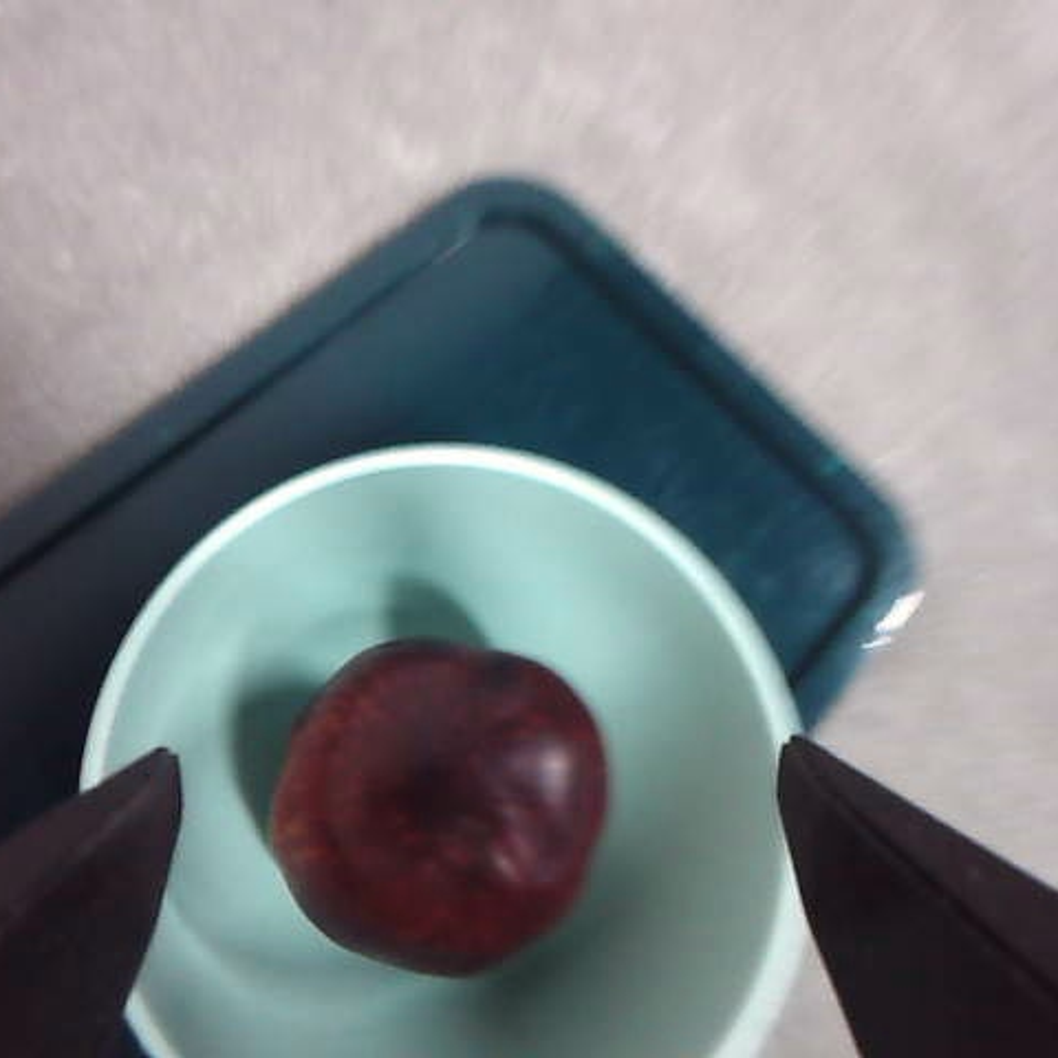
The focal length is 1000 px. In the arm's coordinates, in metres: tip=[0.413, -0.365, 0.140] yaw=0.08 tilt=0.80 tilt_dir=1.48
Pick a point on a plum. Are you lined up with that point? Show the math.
Plum: pixel (441, 805)
Going straight down, the gripper lands at: (433, 833)
Gap right in the image ≈ 0.001 m
Gap up in the image ≈ 0.004 m
Image right, in the arm's axes = (cos(yaw), sin(yaw)) = (cos(0.08), sin(0.08)) = (0.997, 0.080)
Image up, in the arm's axes = (-sin(yaw), cos(yaw)) = (-0.080, 0.997)
Move = gap right × image right + gap up × image up = 0.001 × (0.997, 0.080) + 0.004 × (-0.080, 0.997) = (0.001, 0.004) m
New position = tip + move = (0.413, -0.365) + (0.001, 0.004) = (0.414, -0.361) m
Length of the move = √(0.001² + 0.004²) = 0.004 m
Lined up (within 0.02 m)? 0.004 < 0.02, so yes
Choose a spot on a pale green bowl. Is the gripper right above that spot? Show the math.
Pale green bowl: pixel (671, 640)
Going straight down, the gripper lands at: (433, 833)
Gap right in the image ≈ 0.050 m
Gap up in the image ≈ 0.041 m
Image right, in the arm's axes = (cos(yaw), sin(yaw)) = (cos(0.08), sin(0.08)) = (0.997, 0.080)
Image up, in the arm's axes = (-sin(yaw), cos(yaw)) = (-0.080, 0.997)
Move = gap right × image right + gap up × image up = 0.050 × (0.997, 0.080) + 0.041 × (-0.080, 0.997) = (0.047, 0.045) m
New position = tip + move = (0.413, -0.365) + (0.047, 0.045) = (0.460, -0.320) m
Length of the move = √(0.047² + 0.045²) = 0.065 m
Lined up (within 0.02 m)? 0.065 ≥ 0.02, so no
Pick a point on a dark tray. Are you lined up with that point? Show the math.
Dark tray: pixel (644, 406)
Going straight down, the gripper lands at: (433, 833)
Gap right in the image ≈ 0.062 m
Gap up in the image ≈ 0.119 m
Image right, in the arm's axes = (cos(yaw), sin(yaw)) = (cos(0.08), sin(0.08)) = (0.997, 0.080)
Image up, in the arm's axes = (-sin(yaw), cos(yaw)) = (-0.080, 0.997)
Move = gap right × image right + gap up × image up = 0.062 × (0.997, 0.080) + 0.119 × (-0.080, 0.997) = (0.052, 0.124) m
New position = tip + move = (0.413, -0.365) + (0.052, 0.124) = (0.465, -0.241) m
Length of the move = √(0.052² + 0.124²) = 0.134 m
Lined up (within 0.02 m)? 0.134 ≥ 0.02, so no
